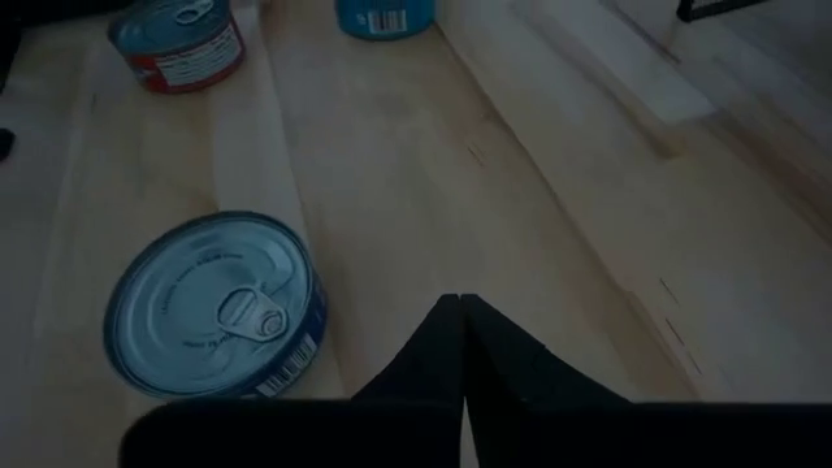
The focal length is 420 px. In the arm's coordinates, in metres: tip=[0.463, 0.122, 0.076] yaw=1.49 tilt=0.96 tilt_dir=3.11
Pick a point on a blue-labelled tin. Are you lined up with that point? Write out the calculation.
Blue-labelled tin: pixel (215, 320)
Going straight down, the gripper lands at: (460, 391)
Offset right in the image ≈ -0.097 m
Offset up in the image ≈ 0.020 m
Image right, in the arm's axes = (cos(yaw), sin(yaw)) = (cos(1.49), sin(1.49)) = (0.081, 0.997)
Image up, in the arm's axes = (-sin(yaw), cos(yaw)) = (-0.997, 0.081)
Move = offset right × image right + offset up × image up = -0.097 × (0.081, 0.997) + 0.020 × (-0.997, 0.081) = (-0.028, -0.095) m
Target = tip + move = (0.463, 0.122) + (-0.028, -0.095) = (0.435, 0.027) m
Length of the move = √((-0.028)² + (-0.095)²) = 0.099 m
Lined up (within 0.02 m)? 0.099 ≥ 0.02, so no
